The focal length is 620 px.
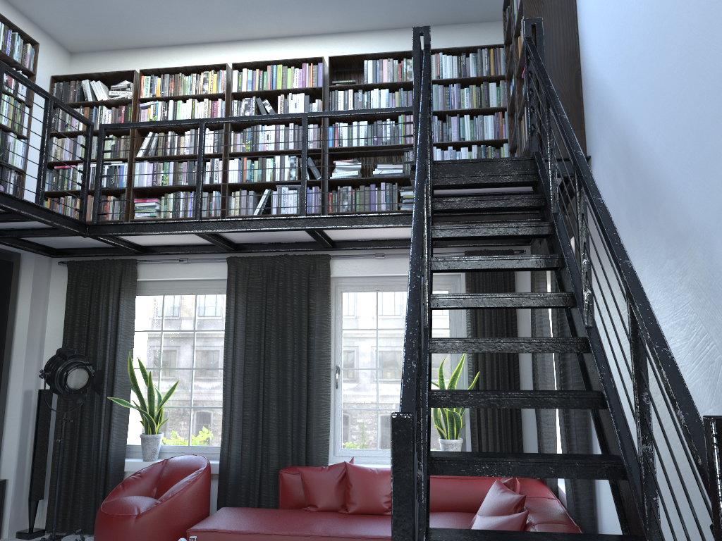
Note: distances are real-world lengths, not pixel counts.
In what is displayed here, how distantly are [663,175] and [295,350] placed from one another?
147 inches

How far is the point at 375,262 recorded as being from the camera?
5481 millimetres

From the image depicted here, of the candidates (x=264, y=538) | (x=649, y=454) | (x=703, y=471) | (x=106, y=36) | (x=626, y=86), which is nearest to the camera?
(x=703, y=471)

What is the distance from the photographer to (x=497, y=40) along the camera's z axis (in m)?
5.69

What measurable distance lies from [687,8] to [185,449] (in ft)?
16.7

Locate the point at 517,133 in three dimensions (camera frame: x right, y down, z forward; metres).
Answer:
(1.03, -0.74, 4.10)

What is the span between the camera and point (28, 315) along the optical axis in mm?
5587

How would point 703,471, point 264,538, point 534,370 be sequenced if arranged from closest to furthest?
point 703,471 < point 264,538 < point 534,370

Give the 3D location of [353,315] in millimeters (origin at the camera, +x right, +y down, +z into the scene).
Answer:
(-66, 628, 5566)

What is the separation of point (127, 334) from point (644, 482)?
493 cm

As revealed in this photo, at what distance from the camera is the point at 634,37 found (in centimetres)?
247

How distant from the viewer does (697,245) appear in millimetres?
1903

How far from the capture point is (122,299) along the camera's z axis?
18.6 ft

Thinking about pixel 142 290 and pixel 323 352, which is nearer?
pixel 323 352

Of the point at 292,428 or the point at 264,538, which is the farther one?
the point at 292,428

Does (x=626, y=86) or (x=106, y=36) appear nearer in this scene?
(x=626, y=86)

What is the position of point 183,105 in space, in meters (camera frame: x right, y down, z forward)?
(-1.63, -1.29, 5.74)

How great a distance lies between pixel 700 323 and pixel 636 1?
1.31m

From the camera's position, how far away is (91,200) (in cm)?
570

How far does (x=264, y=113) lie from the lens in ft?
18.4

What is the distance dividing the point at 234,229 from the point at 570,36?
8.74 feet

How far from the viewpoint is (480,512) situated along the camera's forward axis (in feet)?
12.8

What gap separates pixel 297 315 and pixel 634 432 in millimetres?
3257
